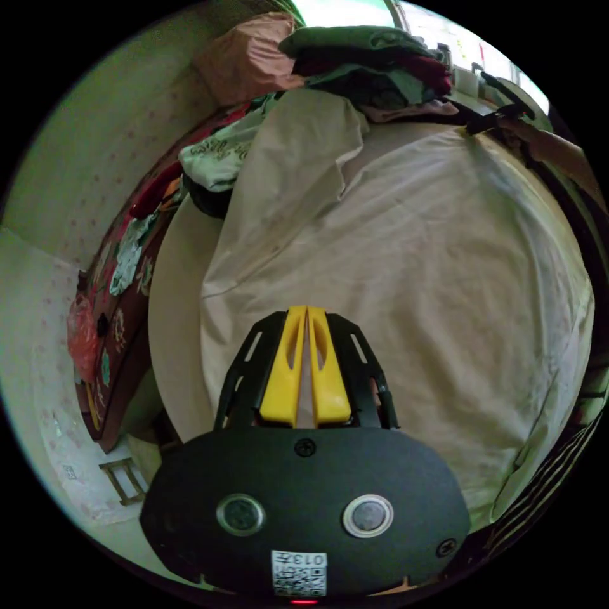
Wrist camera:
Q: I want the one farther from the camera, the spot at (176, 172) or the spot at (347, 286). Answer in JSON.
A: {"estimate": "spot at (176, 172)"}
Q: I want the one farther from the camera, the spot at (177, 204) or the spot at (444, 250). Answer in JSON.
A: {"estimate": "spot at (177, 204)"}
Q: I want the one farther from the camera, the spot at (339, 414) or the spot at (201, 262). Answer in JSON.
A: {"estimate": "spot at (201, 262)"}
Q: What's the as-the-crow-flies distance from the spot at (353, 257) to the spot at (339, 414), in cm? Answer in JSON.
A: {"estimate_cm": 17}
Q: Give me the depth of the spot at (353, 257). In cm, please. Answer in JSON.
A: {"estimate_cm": 20}
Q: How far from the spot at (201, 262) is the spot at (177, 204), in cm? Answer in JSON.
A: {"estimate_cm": 38}
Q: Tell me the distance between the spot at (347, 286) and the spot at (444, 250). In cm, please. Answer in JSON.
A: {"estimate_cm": 13}
